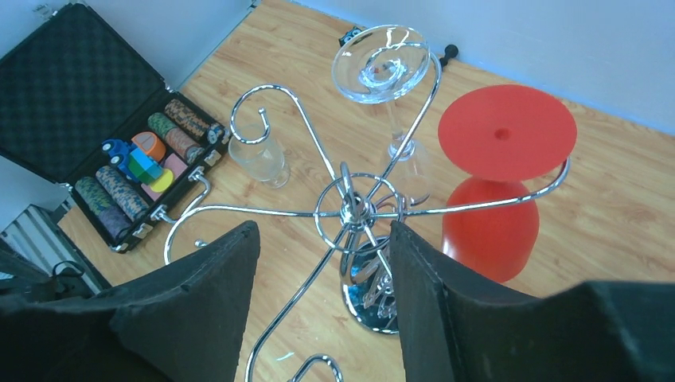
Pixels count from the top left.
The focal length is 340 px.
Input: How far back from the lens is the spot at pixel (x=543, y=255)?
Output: 47.8 cm
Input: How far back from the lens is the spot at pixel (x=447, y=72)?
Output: 63.7 cm
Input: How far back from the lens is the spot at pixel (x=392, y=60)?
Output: 23.6 cm
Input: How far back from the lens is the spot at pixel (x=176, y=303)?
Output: 7.4 cm
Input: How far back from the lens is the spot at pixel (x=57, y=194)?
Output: 76.6 cm
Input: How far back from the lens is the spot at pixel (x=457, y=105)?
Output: 22.2 cm
